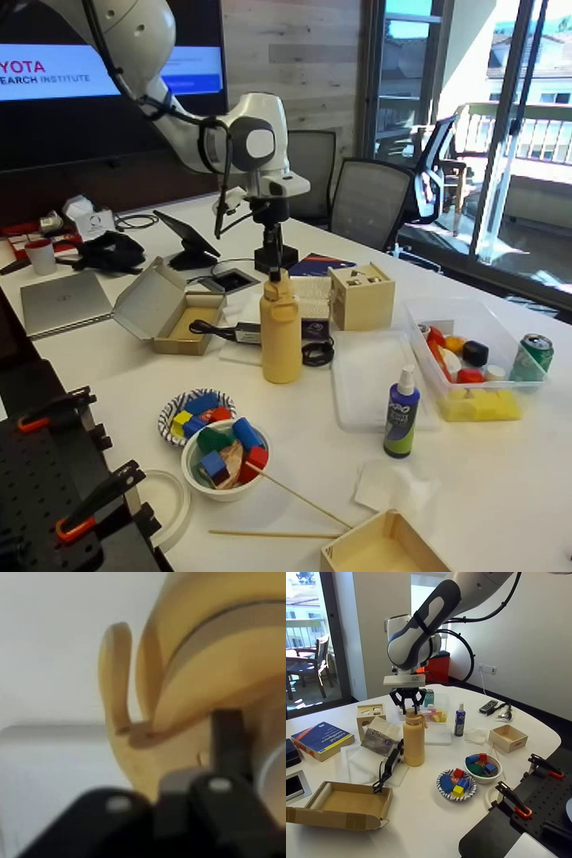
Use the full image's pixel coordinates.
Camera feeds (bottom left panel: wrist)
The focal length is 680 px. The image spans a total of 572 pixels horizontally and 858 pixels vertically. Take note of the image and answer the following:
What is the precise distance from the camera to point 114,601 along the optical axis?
420mm

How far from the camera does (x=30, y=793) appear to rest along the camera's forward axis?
485 millimetres

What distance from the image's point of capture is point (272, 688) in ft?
0.553

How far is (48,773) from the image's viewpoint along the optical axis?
1.559 ft

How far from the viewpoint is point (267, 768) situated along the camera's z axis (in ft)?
0.497

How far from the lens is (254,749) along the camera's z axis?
0.156 m

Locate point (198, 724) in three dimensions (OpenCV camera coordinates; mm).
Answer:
(15, 2, 175)

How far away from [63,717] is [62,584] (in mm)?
92

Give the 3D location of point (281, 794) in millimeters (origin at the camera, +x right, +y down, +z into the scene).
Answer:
(32, 18, 154)

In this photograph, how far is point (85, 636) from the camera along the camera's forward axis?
17.07 inches

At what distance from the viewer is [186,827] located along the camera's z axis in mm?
122

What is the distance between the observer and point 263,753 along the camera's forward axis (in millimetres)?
152

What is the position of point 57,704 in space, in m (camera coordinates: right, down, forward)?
(-0.056, -0.007, 0.458)
